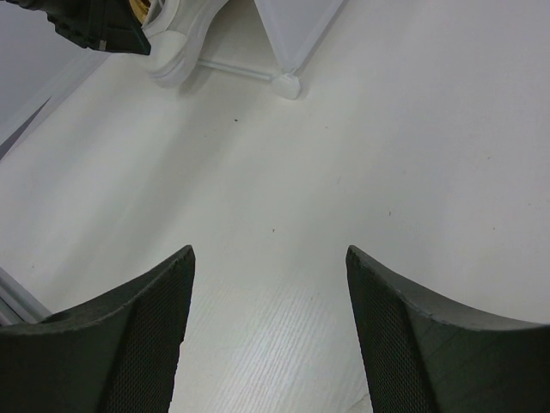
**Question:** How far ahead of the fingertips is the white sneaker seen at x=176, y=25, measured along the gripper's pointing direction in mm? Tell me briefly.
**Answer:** Close to 357mm.

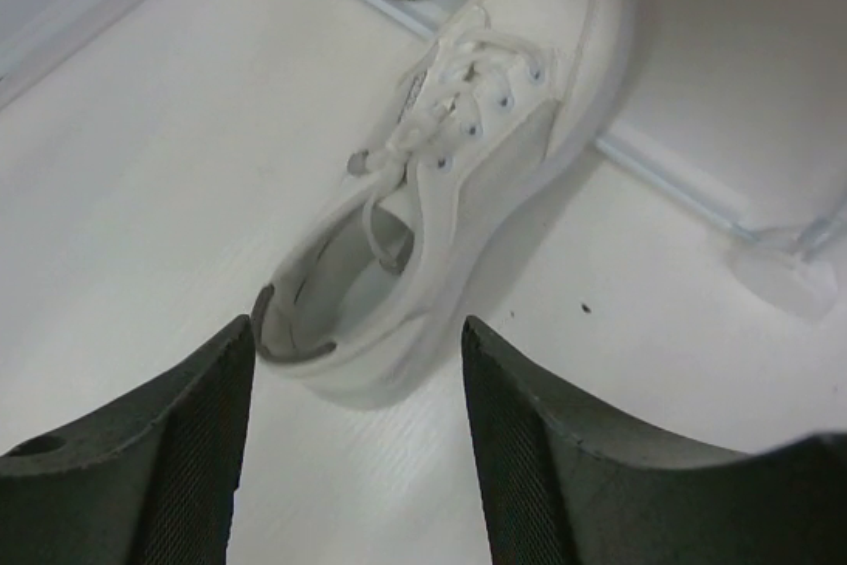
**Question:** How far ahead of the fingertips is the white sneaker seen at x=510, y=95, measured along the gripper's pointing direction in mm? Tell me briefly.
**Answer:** Close to 119mm.

